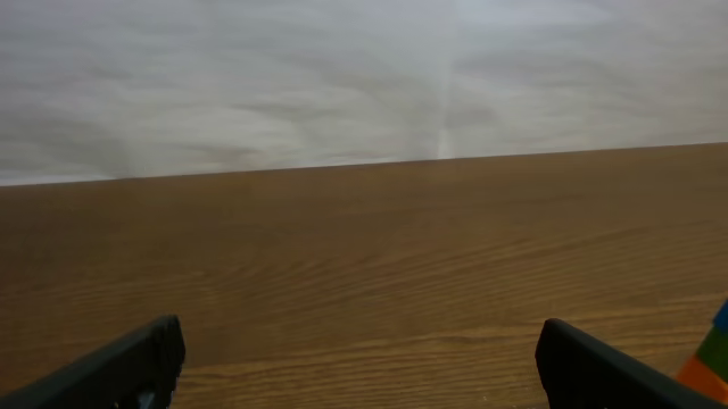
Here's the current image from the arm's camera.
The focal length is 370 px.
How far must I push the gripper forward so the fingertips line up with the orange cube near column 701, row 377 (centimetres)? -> Approximately 9.4 cm.
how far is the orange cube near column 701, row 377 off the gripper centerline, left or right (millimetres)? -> Close to 203 mm to the right.
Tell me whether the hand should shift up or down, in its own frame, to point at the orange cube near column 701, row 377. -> You'd move down.
